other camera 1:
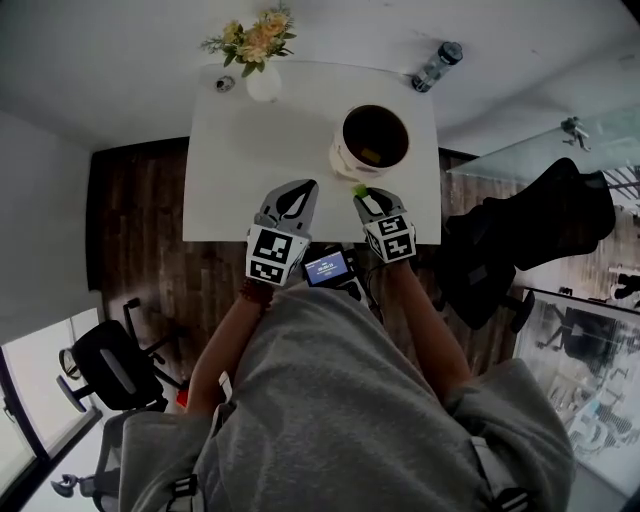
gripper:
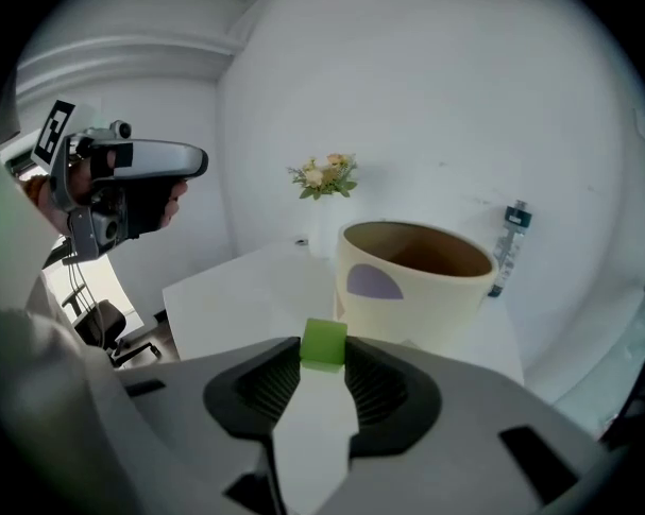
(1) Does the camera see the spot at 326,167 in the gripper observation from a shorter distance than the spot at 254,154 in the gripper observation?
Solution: yes
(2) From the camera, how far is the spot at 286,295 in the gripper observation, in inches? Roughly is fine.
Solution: 14 in.
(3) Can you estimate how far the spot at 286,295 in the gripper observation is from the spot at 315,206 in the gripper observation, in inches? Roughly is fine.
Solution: Around 11 in.
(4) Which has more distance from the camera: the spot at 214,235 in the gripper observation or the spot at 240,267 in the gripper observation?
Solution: The spot at 214,235 in the gripper observation is further away.
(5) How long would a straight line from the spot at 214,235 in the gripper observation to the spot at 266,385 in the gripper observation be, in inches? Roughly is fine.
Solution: Looks like 60 in.
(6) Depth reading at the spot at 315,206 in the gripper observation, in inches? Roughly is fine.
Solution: Depth: 18 in.
